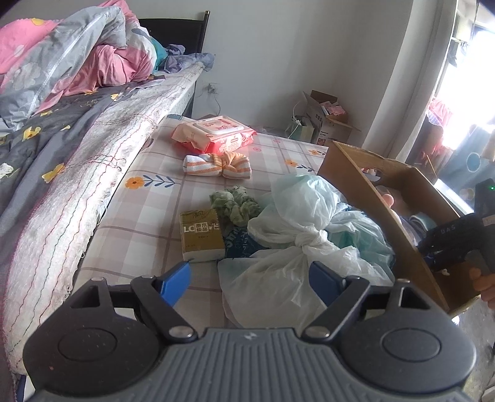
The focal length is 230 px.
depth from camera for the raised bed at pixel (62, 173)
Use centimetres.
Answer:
27cm
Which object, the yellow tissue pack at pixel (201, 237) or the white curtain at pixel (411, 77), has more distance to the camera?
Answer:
the white curtain
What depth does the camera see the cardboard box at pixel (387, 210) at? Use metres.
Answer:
0.28m
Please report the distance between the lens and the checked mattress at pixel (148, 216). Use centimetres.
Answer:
33cm
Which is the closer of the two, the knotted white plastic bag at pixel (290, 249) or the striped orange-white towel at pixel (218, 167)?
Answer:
the knotted white plastic bag
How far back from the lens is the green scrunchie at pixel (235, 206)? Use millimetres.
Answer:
340mm
